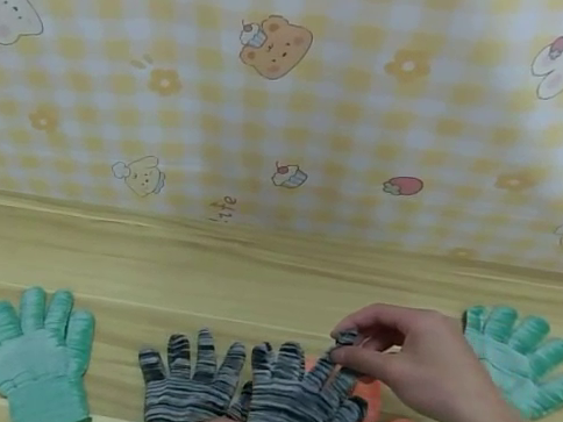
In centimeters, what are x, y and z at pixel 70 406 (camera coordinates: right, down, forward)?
(-19.8, 20.4, 48.1)

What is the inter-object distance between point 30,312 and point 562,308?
24.03 inches

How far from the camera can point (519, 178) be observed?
58.4 centimetres

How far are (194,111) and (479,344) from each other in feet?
1.367

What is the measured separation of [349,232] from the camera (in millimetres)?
712

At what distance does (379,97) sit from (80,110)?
31.3 centimetres

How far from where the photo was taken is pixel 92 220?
2.203ft

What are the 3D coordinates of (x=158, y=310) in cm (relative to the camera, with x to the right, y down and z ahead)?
(-13.7, 12.2, 58.5)

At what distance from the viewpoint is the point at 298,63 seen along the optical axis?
1.672 feet

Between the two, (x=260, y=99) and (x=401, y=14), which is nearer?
(x=401, y=14)

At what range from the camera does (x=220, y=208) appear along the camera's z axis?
69.1 centimetres

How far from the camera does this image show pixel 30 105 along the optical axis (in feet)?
1.884

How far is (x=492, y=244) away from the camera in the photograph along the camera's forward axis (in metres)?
0.692

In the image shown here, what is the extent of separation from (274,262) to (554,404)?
0.325 metres

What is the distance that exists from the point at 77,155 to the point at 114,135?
0.211 ft

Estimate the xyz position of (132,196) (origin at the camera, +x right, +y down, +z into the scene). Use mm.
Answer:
(-193, -22, 681)

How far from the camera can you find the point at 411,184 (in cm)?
61.5

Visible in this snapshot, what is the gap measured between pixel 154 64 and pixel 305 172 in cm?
21.1

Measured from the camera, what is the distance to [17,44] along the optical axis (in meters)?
0.515
